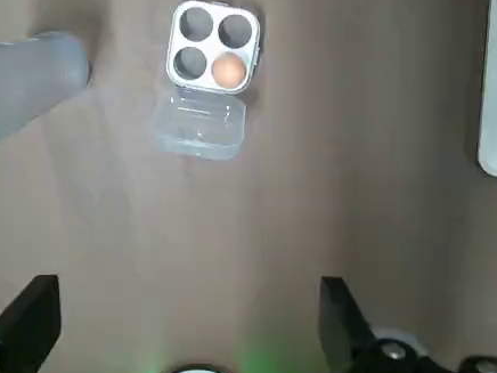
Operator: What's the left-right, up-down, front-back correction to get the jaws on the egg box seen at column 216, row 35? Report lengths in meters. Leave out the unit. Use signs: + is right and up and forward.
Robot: [0.001, 0.126, 0.395]
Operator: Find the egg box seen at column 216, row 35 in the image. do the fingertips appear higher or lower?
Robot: lower
